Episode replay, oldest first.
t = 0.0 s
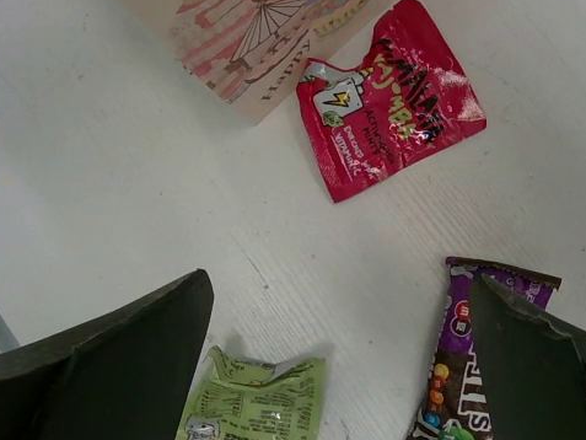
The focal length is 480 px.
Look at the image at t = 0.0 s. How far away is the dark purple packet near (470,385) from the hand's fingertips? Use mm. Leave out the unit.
153
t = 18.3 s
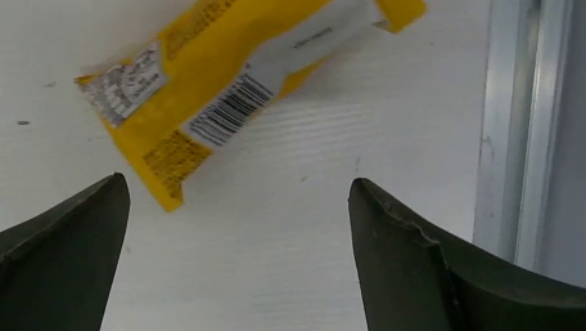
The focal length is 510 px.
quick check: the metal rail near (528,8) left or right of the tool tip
right
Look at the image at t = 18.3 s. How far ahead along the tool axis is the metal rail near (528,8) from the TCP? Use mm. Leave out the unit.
83
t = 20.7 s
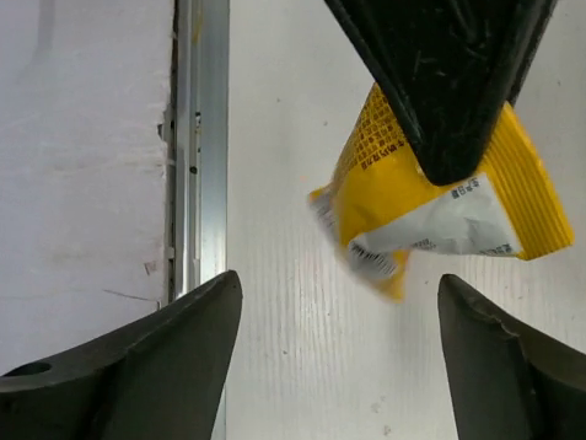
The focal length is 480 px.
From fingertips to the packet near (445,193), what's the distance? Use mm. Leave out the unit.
47
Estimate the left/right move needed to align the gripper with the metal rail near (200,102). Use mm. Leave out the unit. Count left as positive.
+108
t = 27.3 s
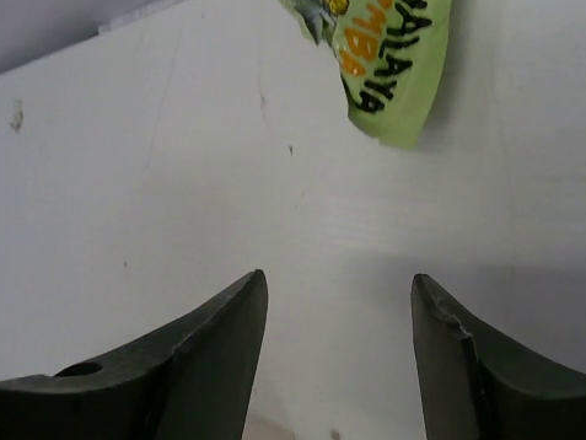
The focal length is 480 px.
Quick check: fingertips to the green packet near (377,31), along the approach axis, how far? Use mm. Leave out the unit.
80
